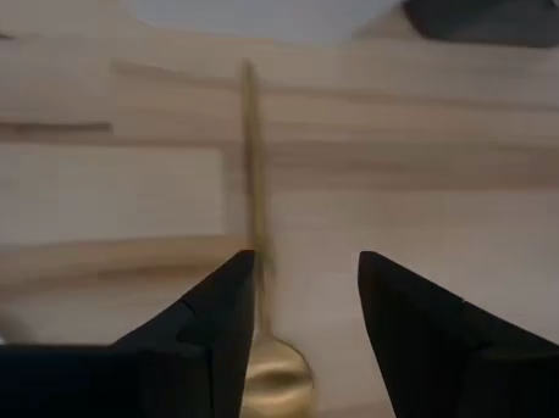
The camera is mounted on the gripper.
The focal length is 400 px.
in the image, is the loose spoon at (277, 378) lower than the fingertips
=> Yes
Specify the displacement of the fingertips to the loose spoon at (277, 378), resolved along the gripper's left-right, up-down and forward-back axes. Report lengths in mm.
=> Left: 10 millimetres, down: 89 millimetres, forward: 53 millimetres
